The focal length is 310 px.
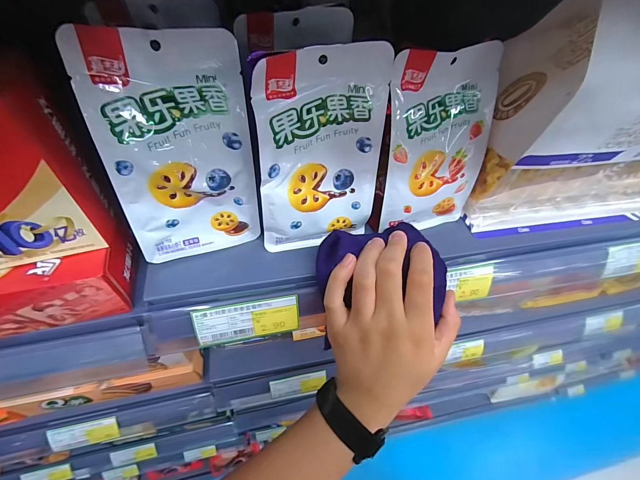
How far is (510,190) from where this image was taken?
1.001 ft

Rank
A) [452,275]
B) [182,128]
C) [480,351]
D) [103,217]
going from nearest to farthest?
[182,128], [103,217], [452,275], [480,351]

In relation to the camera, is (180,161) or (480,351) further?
(480,351)

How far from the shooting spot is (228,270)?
0.28 metres

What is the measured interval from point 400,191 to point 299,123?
0.340 feet

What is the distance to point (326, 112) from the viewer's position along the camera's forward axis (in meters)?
0.21

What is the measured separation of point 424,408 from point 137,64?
1.34 meters

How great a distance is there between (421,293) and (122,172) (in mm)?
220

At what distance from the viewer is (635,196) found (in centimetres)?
36.5

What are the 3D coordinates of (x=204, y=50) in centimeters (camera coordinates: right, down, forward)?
(-6.9, -11.5, 18.6)

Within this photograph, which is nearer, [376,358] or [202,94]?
[202,94]

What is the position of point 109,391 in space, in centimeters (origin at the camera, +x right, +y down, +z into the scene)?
(-27.5, 19.8, 40.3)

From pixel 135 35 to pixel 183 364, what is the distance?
1.212ft

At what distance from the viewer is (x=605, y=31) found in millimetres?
181

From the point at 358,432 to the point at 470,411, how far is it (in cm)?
128.6

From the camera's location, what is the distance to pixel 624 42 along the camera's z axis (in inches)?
7.34

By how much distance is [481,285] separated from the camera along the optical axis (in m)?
0.30

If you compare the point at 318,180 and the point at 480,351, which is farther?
the point at 480,351

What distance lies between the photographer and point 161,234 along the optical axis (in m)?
0.24

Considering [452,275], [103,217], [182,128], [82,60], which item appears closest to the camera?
[82,60]

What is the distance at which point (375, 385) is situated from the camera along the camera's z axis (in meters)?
0.25

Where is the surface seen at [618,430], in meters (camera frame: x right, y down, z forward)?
(1.325, 0.843, 1.369)

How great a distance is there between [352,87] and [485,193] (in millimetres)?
173
